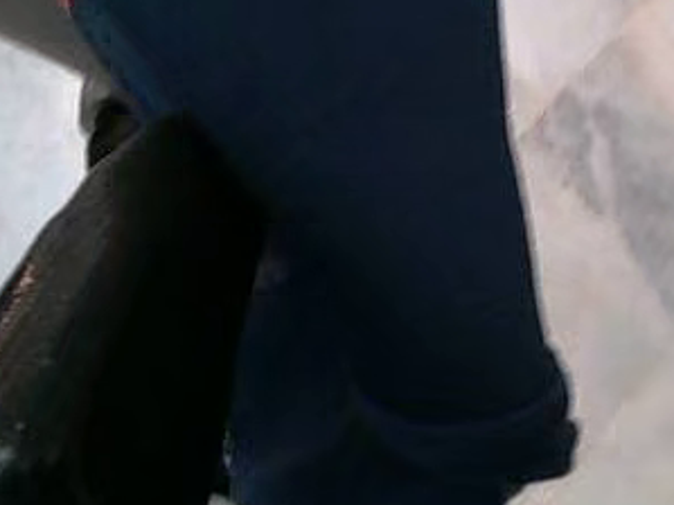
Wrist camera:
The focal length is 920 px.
Question: What's the range from the camera to the spot at pixel (627,95) in inches?
Answer: 33.9 inches.

Question: What's the distance from my viewpoint to the spot at pixel (25,463) in inches?
Answer: 2.4 inches.

Question: I'd like the distance from the camera to the spot at pixel (199,39). In inches, please.
Answer: 3.4 inches.

Question: For this image, is the camera closer to the spot at pixel (557,52) or not, when compared with the spot at pixel (433,1)? Reply YES or NO.
Answer: NO.

Question: how far apart the spot at pixel (593,158) and the spot at pixel (433,1)
In inches, please.
Answer: 31.6 inches.

Question: From the camera's point of view, how much farther is the spot at pixel (593,158) than the spot at pixel (359,397) in inches?
Answer: 29.0 inches.

